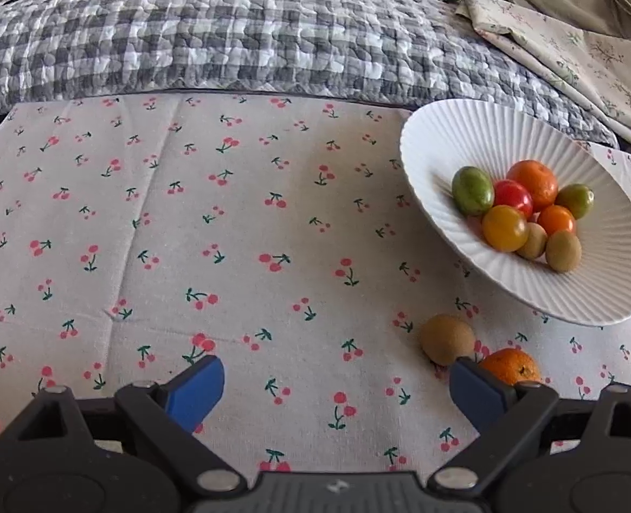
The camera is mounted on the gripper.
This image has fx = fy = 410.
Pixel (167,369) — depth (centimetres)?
18.8 cm.
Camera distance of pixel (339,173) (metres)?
0.283 m.
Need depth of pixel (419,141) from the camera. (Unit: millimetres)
270 mm.
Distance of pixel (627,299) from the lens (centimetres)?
20.5 cm.
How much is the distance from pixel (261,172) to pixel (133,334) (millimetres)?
140 mm.
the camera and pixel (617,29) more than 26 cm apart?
Yes.
